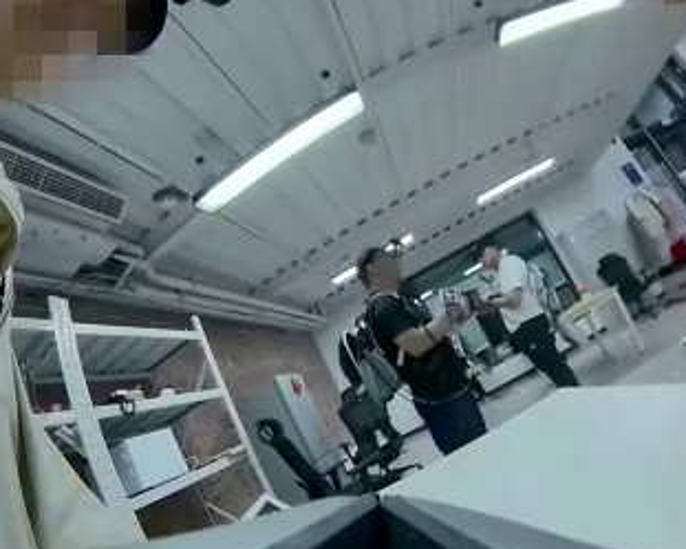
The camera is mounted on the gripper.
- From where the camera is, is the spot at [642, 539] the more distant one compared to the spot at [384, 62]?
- no
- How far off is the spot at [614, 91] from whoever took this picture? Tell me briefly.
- Roughly 3.30 metres from the viewpoint.
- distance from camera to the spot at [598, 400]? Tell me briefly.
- 0.53 metres.
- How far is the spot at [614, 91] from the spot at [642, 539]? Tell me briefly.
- approx 5.20 metres
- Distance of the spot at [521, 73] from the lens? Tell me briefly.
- 2.68 metres, roughly.
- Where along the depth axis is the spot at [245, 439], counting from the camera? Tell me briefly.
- The spot at [245, 439] sits about 1.94 metres away.
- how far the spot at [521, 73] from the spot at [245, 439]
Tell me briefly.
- approx 3.79 metres
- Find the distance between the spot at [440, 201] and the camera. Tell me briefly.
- It's roughly 4.01 metres from the lens.
